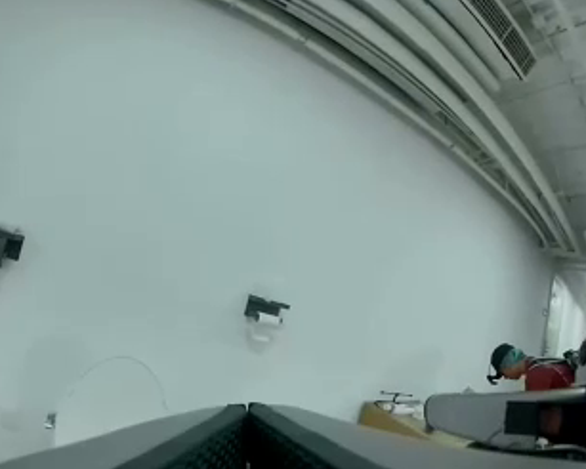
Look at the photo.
From the camera, how far is the surface at (272, 14)? [cm] Roughly is fine. Say it as you would aloud. one hundred thirty-six centimetres
Which is nearer to us in this shot, the surface at (218, 113) or the surface at (464, 101)? the surface at (218, 113)
From this vantage point, how far off is the surface at (334, 164)? [cm] Roughly is fine. Say it as you would aloud. one hundred fifty-two centimetres
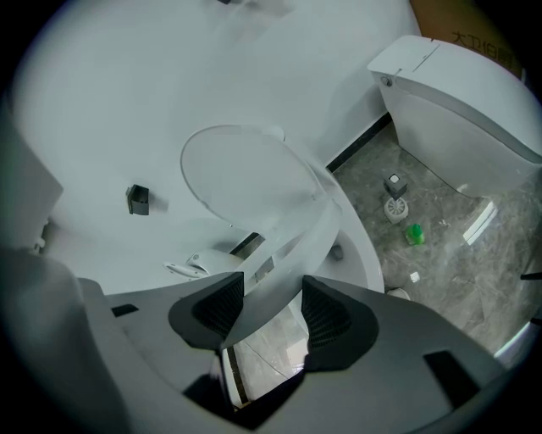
From the camera, how far is the surface at (221, 133)? [cm] Roughly is fine. Say it as you would aloud. twenty-seven centimetres
Which is nearer to us in this shot, the surface at (238, 219) or the surface at (248, 141)? the surface at (248, 141)
From this vantage point, how far off is the surface at (352, 104)? [cm] Roughly is fine. Say it as you would aloud. forty-seven centimetres
